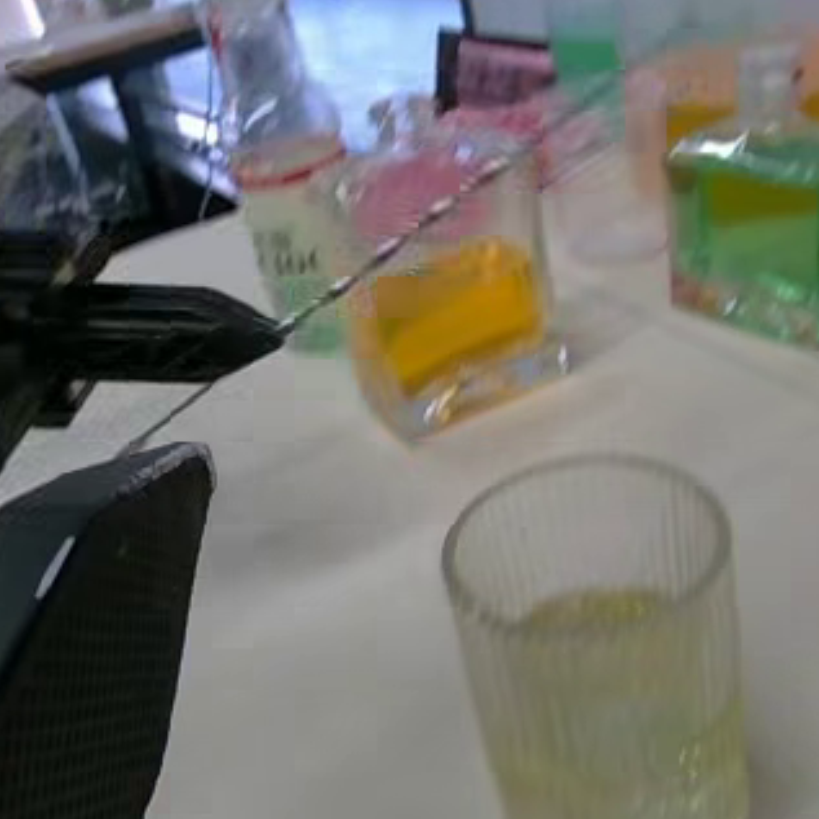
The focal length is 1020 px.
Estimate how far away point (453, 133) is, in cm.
44.0
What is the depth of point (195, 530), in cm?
9.5
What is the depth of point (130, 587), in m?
0.079
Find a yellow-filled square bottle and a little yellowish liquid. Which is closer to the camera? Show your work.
Yellow-filled square bottle: at (778, 192), depth ≈ 45.2 cm
Little yellowish liquid: at (605, 799), depth ≈ 24.6 cm
Depths: 24.6 < 45.2
Closer to the camera: little yellowish liquid
